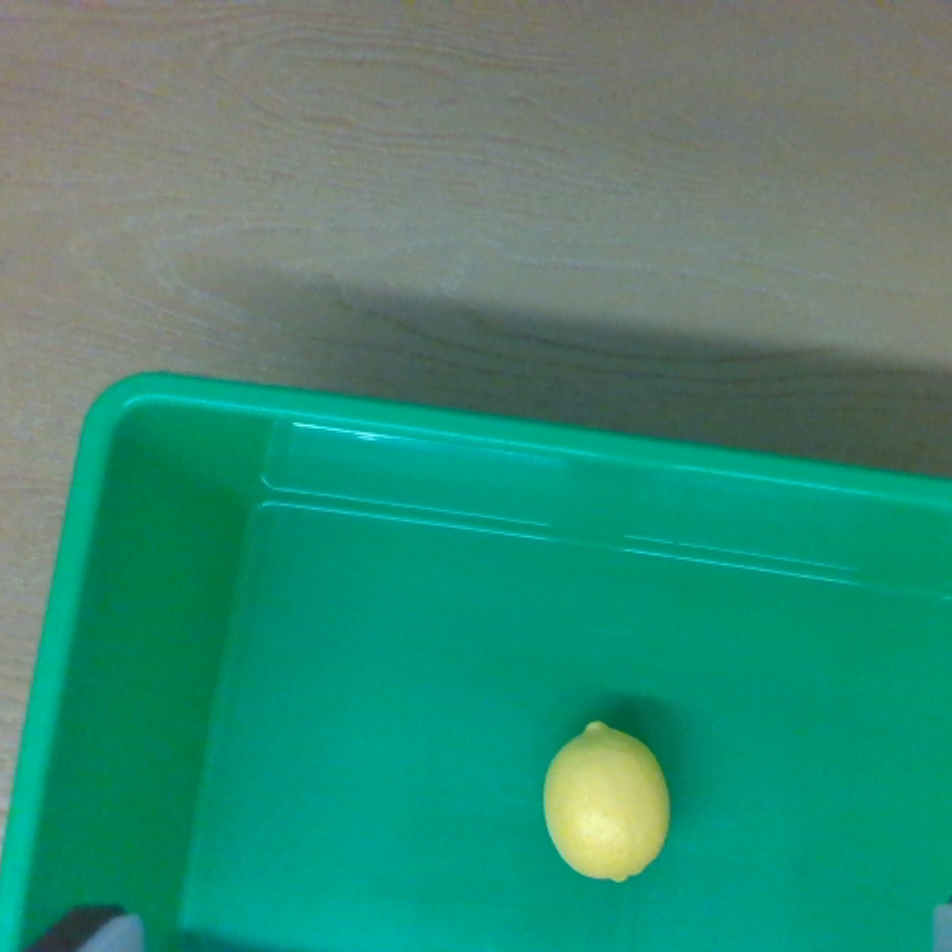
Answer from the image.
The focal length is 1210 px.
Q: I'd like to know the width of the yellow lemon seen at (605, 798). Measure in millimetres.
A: 54 mm wide.
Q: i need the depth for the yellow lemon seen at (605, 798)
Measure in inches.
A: Maybe 20 in.
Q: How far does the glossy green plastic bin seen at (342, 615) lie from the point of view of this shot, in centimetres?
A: It's 56 cm away.
